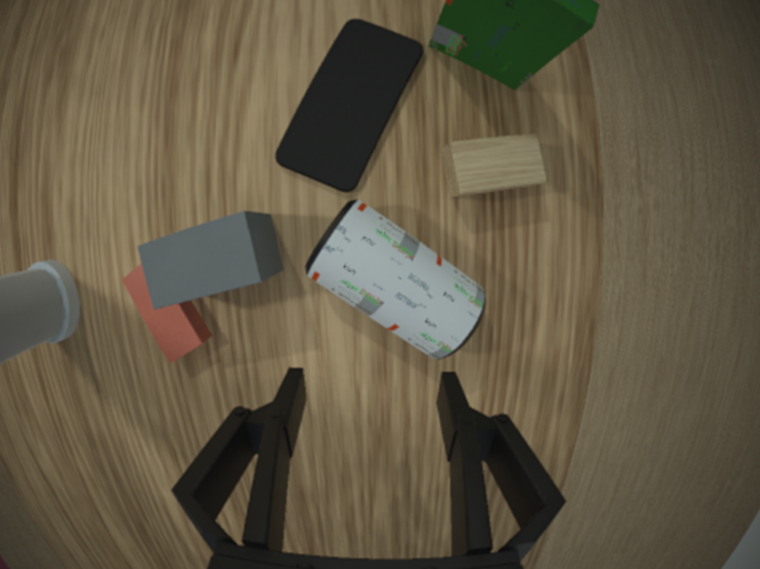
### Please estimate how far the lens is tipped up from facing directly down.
Roughly 10°.

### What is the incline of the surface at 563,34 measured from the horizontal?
Roughly 90°.

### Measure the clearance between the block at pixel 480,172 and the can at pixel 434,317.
Roughly 1.8 inches.

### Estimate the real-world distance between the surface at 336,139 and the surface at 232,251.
Roughly 4.8 inches.

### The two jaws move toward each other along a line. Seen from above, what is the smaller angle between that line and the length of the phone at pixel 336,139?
Roughly 67°.

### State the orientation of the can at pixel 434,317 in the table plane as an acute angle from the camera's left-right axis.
Roughly 35°.

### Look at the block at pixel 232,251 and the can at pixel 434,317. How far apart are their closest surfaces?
Roughly 1.0 inches.

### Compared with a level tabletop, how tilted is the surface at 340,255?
Roughly 8°.

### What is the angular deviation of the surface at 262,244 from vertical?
Roughly 0°.

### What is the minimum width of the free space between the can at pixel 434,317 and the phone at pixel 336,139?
Roughly 0.6 inches.

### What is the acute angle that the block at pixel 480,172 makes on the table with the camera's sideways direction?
Roughly 11°.

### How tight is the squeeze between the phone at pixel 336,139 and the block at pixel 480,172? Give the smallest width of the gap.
Roughly 1.9 inches.

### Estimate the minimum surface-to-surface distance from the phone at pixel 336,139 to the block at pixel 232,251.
Roughly 1.5 inches.

